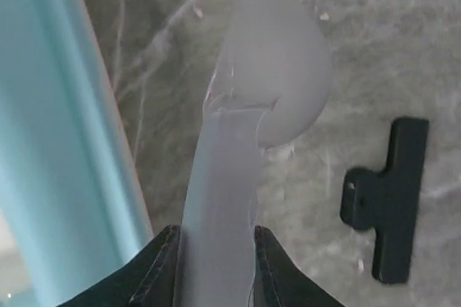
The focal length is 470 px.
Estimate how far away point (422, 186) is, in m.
0.28
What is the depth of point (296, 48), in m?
0.21
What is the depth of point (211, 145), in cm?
15.7
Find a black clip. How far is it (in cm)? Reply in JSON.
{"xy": [380, 201], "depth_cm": 27.6}
